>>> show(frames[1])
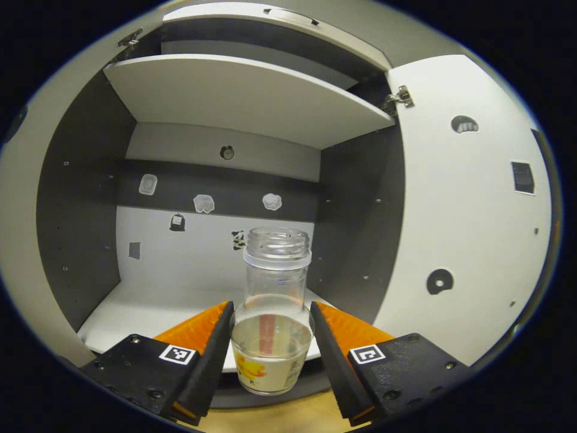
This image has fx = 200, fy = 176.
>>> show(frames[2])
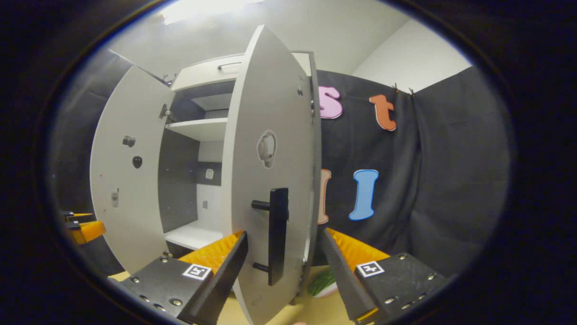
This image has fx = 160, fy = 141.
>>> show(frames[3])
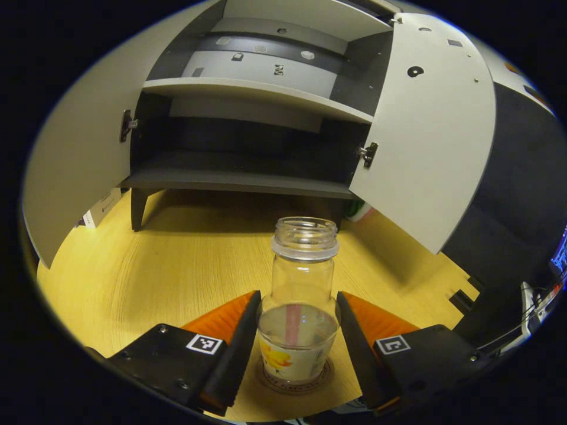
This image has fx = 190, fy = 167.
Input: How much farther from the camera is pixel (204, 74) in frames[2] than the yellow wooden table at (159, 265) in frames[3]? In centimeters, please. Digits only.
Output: 17.0
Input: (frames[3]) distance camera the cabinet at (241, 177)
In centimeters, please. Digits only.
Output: 31.1
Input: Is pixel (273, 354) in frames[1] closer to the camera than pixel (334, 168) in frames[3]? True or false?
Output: True.
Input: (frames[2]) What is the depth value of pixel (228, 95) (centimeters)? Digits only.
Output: 51.4
